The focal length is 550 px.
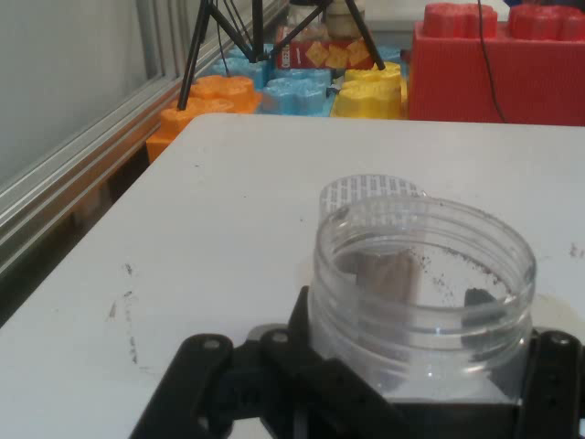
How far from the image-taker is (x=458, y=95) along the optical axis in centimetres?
95.0

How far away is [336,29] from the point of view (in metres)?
1.129

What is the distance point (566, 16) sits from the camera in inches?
35.23

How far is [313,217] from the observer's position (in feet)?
1.733

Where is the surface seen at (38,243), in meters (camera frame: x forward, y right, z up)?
(0.661, -0.305, -0.031)

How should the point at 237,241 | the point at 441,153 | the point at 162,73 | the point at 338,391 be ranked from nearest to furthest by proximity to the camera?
the point at 338,391, the point at 237,241, the point at 441,153, the point at 162,73

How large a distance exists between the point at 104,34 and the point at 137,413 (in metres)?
0.753

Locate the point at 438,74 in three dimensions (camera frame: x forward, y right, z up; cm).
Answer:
(93.8, 23.9, 24.2)

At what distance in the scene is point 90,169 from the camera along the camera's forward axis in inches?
30.30

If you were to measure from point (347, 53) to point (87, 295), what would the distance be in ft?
2.792

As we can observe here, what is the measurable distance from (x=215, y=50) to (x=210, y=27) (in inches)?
1.84

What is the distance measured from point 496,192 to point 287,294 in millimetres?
270

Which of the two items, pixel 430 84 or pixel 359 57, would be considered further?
pixel 359 57

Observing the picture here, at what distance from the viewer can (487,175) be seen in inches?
23.88

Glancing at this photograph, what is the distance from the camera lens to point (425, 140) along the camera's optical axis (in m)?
0.688

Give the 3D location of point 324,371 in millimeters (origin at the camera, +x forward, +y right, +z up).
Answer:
(114, 6, -32)

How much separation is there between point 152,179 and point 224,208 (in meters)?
0.104

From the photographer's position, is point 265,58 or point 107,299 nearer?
point 107,299

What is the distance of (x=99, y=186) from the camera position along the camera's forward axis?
31.27 inches

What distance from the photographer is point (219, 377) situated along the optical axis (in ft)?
0.409

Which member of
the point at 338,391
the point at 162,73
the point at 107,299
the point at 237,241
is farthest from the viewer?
the point at 162,73

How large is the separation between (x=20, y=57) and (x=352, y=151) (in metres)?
0.447

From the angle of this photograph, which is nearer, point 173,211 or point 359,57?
point 173,211
